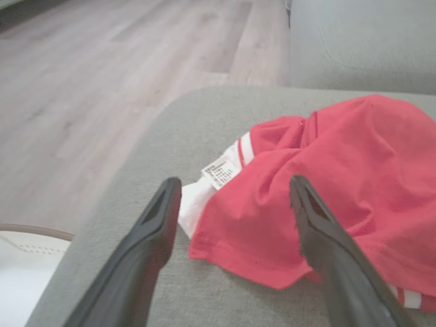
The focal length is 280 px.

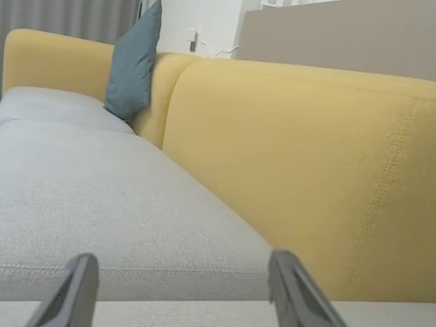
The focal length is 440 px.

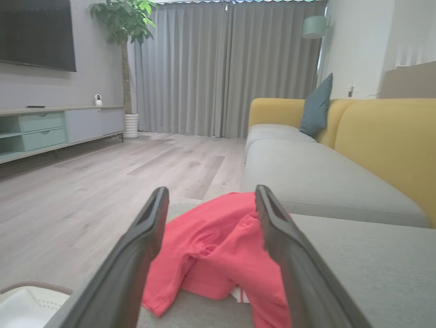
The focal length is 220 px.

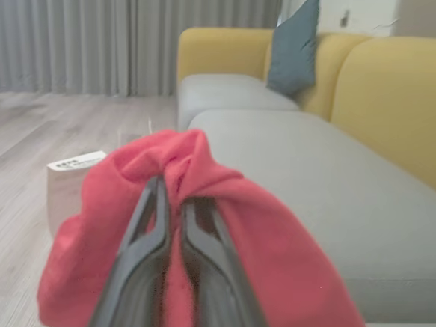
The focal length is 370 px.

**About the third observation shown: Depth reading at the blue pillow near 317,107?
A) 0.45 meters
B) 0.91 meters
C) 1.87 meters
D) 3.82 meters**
C)

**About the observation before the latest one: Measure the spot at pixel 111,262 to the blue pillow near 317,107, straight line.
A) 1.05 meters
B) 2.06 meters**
B)

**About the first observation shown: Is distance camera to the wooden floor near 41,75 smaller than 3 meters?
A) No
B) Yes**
B)

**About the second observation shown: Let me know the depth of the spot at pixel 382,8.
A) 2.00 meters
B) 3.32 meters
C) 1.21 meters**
C)

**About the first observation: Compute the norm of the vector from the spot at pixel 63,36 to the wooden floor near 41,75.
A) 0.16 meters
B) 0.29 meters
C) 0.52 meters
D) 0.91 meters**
C)

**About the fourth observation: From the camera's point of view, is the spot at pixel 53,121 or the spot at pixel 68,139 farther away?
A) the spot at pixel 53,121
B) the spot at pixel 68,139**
A)

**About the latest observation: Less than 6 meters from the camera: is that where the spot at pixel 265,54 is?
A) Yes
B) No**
A)

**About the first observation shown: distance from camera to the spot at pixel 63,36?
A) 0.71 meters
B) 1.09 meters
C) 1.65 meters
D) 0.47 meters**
C)

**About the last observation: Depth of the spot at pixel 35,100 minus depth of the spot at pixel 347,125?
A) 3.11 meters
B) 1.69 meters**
B)

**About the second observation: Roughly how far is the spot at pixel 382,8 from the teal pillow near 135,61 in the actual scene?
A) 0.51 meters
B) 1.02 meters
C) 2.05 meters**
B)

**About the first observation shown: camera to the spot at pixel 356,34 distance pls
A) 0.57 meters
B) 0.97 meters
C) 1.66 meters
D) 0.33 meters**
A)

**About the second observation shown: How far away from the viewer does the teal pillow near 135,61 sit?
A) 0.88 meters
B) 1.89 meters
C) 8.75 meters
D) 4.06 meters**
B)

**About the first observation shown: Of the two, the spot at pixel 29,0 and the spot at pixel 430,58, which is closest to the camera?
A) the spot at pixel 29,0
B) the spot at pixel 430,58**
B)

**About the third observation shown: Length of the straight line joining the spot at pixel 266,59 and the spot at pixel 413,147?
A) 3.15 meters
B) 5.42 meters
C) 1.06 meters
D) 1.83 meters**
A)

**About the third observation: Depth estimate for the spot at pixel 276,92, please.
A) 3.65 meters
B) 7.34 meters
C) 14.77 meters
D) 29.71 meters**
A)

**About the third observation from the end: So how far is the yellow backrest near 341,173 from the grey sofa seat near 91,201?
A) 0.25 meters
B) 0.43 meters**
B)

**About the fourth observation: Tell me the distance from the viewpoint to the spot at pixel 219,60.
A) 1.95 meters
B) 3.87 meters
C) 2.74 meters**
C)

